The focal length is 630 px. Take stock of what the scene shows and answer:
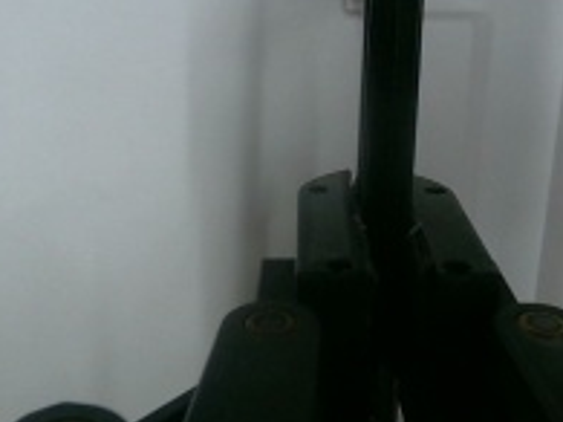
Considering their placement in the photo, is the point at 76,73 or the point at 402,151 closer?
the point at 402,151

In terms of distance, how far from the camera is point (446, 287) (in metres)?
0.08

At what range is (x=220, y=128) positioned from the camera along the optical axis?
0.640 feet

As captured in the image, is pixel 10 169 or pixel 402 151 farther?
pixel 10 169

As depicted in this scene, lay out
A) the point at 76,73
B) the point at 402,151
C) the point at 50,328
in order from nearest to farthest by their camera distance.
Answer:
the point at 402,151 → the point at 76,73 → the point at 50,328

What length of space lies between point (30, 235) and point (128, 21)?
75mm

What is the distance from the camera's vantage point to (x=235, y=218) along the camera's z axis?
0.667ft

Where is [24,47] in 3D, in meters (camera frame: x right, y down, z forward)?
(-0.075, -0.048, 0.185)

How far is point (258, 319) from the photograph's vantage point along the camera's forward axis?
7.6 centimetres

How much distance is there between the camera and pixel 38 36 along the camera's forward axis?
18.4cm

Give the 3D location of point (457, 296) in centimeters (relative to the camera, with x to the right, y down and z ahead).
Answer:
(2.2, 1.1, 7.8)

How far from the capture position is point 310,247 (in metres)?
0.09

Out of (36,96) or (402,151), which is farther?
(36,96)

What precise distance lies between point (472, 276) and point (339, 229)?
20mm

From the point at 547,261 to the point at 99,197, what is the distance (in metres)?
0.15

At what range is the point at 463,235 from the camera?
3.45 inches

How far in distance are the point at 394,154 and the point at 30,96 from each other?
13.8 cm

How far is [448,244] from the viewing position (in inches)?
3.36

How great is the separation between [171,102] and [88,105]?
2.5 centimetres

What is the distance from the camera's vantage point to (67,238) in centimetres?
20.4

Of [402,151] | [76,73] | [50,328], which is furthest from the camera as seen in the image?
[50,328]

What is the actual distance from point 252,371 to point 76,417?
0.02m

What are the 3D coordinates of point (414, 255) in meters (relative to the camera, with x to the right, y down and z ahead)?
(0.018, 0.006, 0.084)
